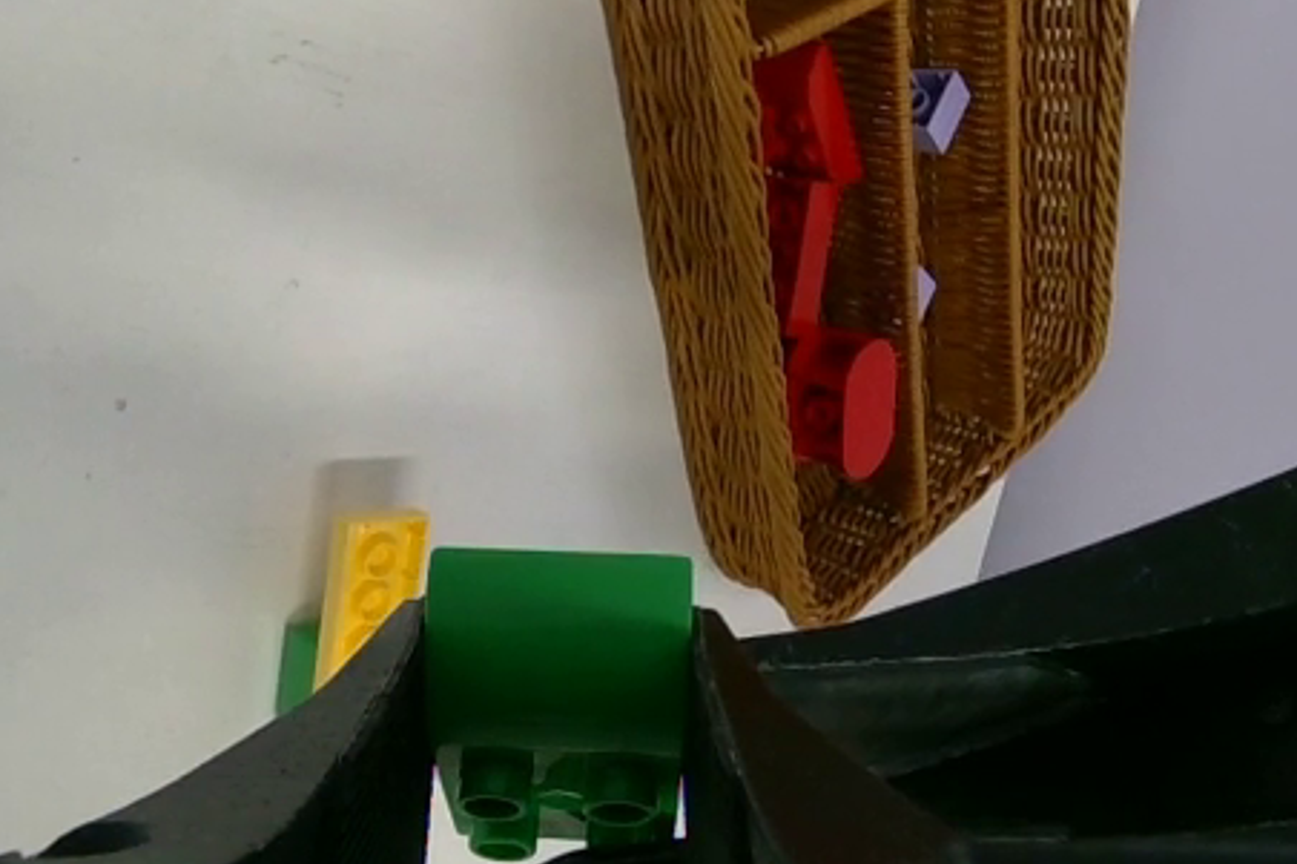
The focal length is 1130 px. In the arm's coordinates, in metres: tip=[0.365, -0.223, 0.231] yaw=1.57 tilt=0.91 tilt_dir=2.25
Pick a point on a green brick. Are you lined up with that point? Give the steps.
Green brick: pixel (558, 664)
Spot straight below the gripper: (6, 336)
Gap right in the picture ≈ -0.016 m (measured in the arm's xy plane; from this camera angle, the point appears right of the landing spot)
Gap up in the picture ≈ 0.006 m (measured in the arm's xy plane; from this camera angle, the point appears below the landing spot)
Picture right, in the arm's axes = (cos(yaw), sin(yaw)) = (cos(1.57), sin(1.57)) = (0.001, 1.000)
Picture up, in the arm's axes = (-sin(yaw), cos(yaw)) = (-1.000, 0.001)
Move = gap right · picture right + gap up · picture up = -0.016 · (0.001, 1.000) + 0.006 · (-1.000, 0.001) = (-0.006, -0.016) m
New position = tip + move = (0.365, -0.223) + (-0.006, -0.016) = (0.359, -0.239) m
Length of the move = √((-0.006)² + (-0.016)²) = 0.017 m
Lined up (within 0.02 m)? 0.017 < 0.02, so yes
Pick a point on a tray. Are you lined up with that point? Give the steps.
Tray: pixel (701, 276)
Spot straight below the gripper: (6, 336)
Gap right in the picture ≈ 0.242 m
Gap up in the picture ≈ -0.010 m (measured in the arm's xy plane; from this camera angle, the point appears above the landing spot)
Picture right, in the arm's axes = (cos(yaw), sin(yaw)) = (cos(1.57), sin(1.57)) = (0.001, 1.000)
Picture up, in the arm's axes = (-sin(yaw), cos(yaw)) = (-1.000, 0.001)
Move = gap right · picture right + gap up · picture up = 0.242 · (0.001, 1.000) + (-0.010) · (-1.000, 0.001) = (0.010, 0.242) m
New position = tip + move = (0.365, -0.223) + (0.010, 0.242) = (0.375, 0.019) m
Length of the move = √(0.010² + 0.242²) = 0.242 m
Lined up (within 0.02 m)? 0.242 ≥ 0.02, so no
